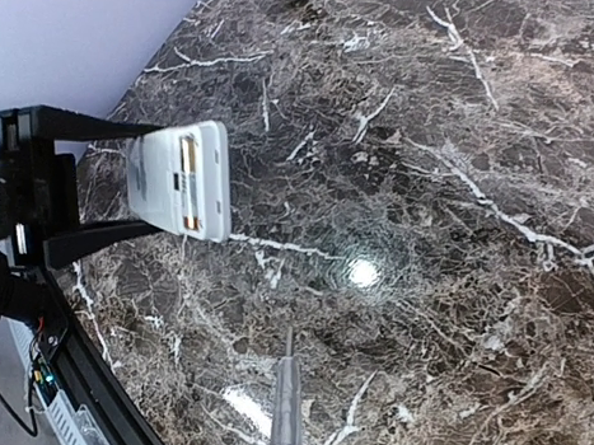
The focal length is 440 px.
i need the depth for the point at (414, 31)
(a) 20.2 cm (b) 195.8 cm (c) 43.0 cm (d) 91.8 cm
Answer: c
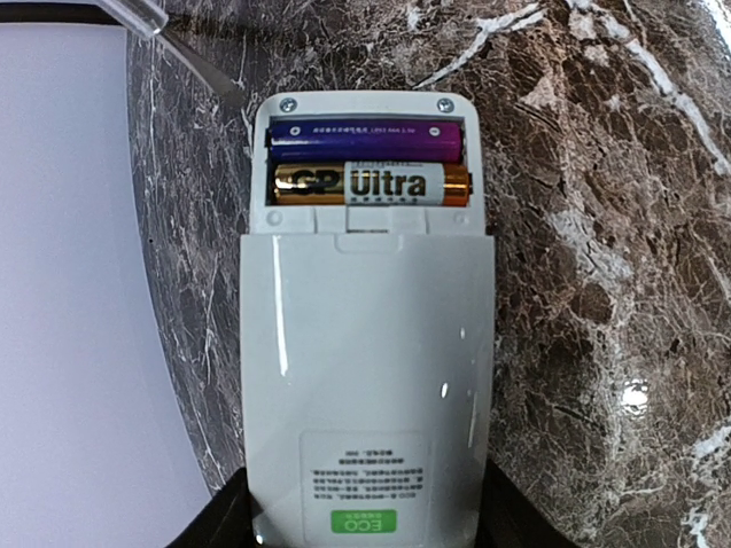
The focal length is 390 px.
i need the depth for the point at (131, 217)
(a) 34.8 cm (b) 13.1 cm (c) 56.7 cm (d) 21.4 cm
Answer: c
